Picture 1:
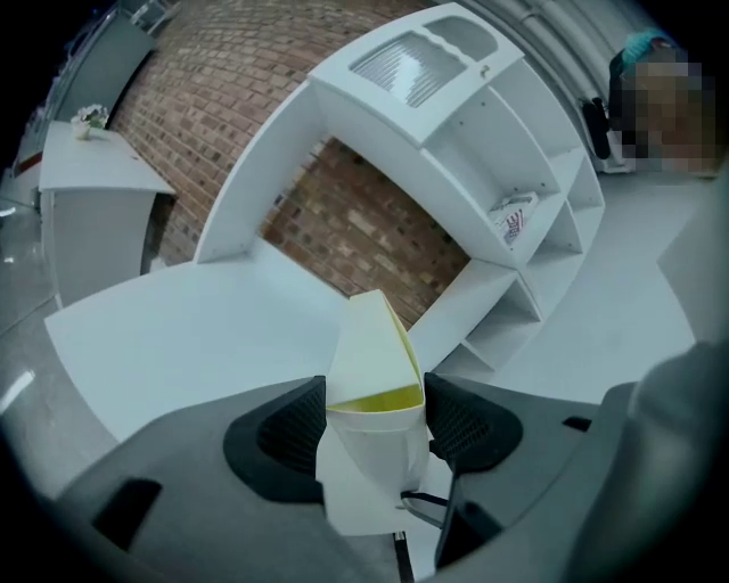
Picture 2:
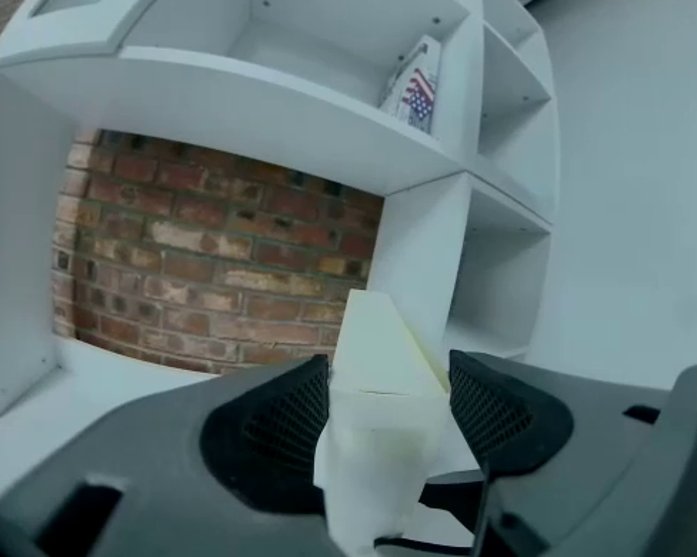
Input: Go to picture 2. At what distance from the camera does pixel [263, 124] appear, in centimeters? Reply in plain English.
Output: Roughly 21.3 cm.
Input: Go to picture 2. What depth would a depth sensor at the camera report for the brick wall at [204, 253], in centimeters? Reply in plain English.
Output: That's 40.9 cm.
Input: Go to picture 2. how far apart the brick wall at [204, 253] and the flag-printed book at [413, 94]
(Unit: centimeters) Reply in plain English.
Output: It comes to 47.2 cm.
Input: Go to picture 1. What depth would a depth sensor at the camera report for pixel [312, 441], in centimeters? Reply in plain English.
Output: Estimated at 6.9 cm.
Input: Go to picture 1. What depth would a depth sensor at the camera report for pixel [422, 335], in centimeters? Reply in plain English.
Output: 59.2 cm, roughly.
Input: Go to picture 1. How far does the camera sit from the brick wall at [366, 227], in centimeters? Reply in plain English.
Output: 61.4 cm, roughly.
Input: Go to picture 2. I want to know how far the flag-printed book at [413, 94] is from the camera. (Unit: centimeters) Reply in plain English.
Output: The camera is 23.4 cm from the flag-printed book at [413, 94].
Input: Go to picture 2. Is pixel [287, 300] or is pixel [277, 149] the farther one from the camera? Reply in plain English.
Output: Pixel [287, 300] is farther.
